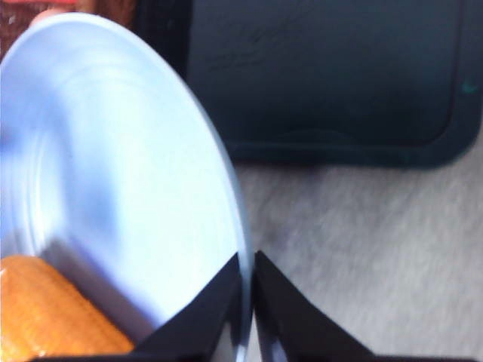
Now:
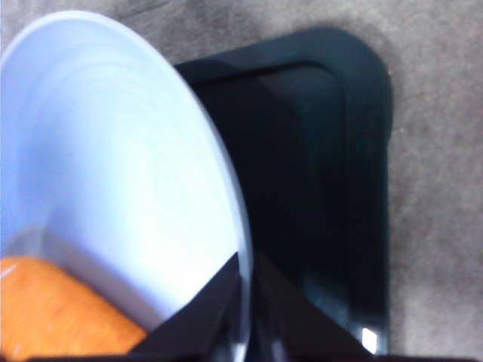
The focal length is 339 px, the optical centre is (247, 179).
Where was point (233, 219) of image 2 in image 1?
moved
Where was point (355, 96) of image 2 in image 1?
out of view
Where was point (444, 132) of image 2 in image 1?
out of view
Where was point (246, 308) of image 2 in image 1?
on the gripper
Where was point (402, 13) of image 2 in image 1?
out of view
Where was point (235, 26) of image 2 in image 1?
out of view
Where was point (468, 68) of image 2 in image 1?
out of view
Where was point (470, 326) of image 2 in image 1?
out of view
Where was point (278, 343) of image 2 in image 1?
on the gripper
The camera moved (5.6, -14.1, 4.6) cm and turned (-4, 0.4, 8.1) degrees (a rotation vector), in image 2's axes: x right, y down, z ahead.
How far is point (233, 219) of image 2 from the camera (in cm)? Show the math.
Match in image 1: it moved, so can't triangulate
Depth by eye ≈ 10.6 cm
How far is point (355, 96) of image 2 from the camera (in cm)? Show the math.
Match in image 1: out of view, so can't triangulate
Depth by eye ≈ 11.1 cm
